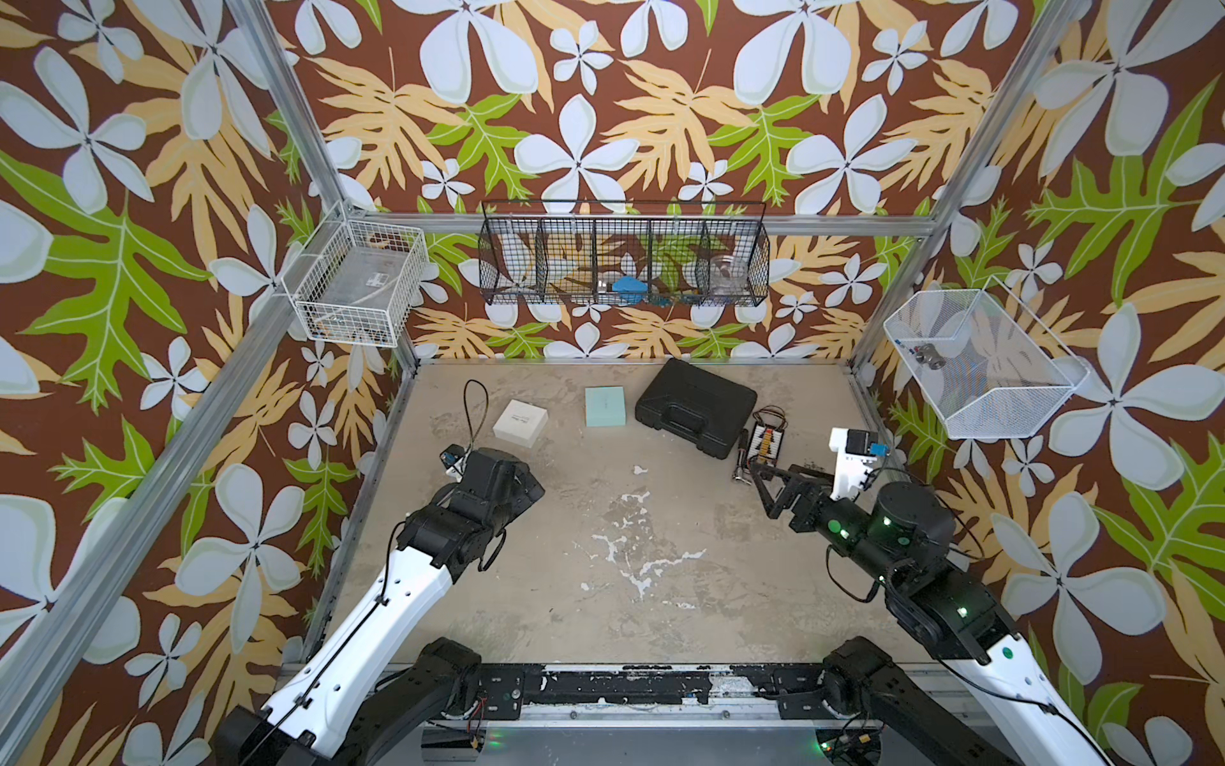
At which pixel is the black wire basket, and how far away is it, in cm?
(596, 252), 99.0 cm
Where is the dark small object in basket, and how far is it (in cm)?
(927, 353), 87.5 cm
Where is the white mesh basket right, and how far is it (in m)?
(993, 369), 0.821 m
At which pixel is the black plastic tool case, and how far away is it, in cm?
(711, 410), 106.4 cm
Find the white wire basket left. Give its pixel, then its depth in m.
(358, 283), 0.867 m
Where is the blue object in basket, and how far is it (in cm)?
(630, 290), 95.6 cm
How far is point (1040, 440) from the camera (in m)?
0.726
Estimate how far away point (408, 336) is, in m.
1.211
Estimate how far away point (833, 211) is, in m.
0.951
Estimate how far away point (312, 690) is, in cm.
40.9
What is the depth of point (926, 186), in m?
0.911
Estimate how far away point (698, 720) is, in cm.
74.9
